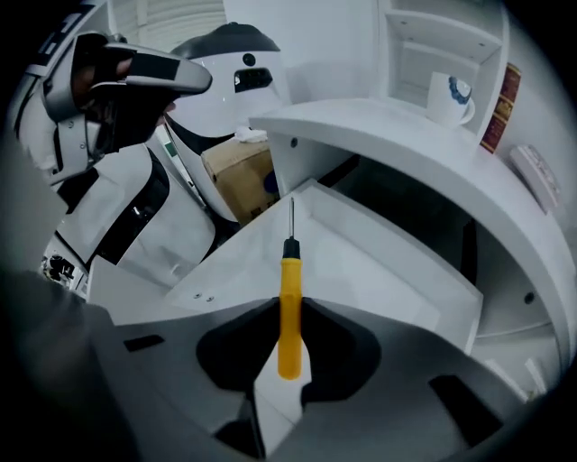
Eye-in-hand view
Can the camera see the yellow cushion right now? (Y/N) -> N
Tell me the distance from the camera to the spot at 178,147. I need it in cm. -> 46 centimeters
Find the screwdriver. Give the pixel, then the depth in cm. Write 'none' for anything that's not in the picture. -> 289,270, 11 centimeters
